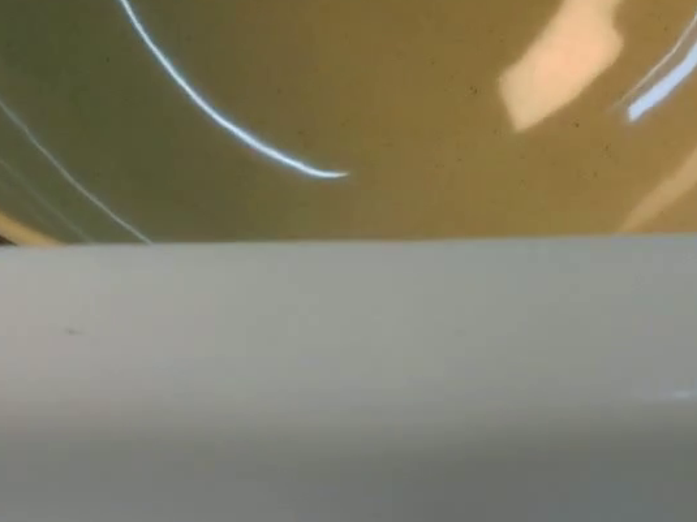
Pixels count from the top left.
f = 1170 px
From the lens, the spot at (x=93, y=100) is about 0.333 m away.
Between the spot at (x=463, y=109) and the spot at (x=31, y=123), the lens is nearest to the spot at (x=31, y=123).
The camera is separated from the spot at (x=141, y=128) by 0.342 m.
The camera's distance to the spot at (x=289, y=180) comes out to 0.363 m.
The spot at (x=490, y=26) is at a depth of 0.375 m.
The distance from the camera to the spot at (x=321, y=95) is 0.372 m.
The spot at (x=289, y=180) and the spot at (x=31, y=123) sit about 0.082 m from each other.
